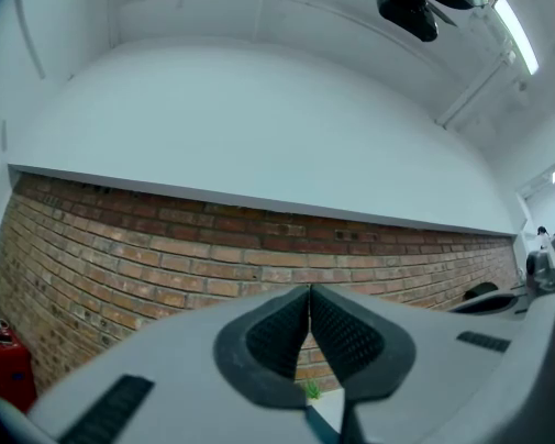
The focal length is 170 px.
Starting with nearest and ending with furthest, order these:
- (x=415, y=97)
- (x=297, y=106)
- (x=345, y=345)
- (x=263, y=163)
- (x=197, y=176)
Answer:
(x=345, y=345) < (x=197, y=176) < (x=263, y=163) < (x=297, y=106) < (x=415, y=97)

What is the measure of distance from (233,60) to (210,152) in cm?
88.1

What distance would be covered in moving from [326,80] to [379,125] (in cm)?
52.9

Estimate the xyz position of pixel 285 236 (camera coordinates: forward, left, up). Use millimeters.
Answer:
(637, -29, -57)

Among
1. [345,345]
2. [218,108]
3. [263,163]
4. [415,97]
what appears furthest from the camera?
[415,97]

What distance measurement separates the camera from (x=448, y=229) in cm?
67.2

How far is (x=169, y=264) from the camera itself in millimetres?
544

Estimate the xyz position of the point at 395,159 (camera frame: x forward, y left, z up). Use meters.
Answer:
(0.715, -0.629, 0.332)

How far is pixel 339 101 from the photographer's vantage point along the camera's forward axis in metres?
0.822

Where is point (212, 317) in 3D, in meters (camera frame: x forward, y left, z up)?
(0.075, 0.032, -0.046)

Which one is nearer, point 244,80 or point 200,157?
point 200,157

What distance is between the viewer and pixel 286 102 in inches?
28.39

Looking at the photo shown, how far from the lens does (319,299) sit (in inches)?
3.93

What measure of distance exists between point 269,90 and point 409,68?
1686 millimetres

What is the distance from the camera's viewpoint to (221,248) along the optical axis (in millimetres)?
590

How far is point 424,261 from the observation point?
0.676m

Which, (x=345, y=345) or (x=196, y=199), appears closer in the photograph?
(x=345, y=345)

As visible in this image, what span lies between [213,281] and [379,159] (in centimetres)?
89.1

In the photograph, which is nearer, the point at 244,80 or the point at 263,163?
the point at 263,163

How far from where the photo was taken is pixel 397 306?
69 mm

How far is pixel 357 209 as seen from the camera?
0.562 meters

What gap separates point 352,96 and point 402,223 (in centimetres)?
94.9

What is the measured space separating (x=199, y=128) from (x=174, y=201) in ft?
1.000
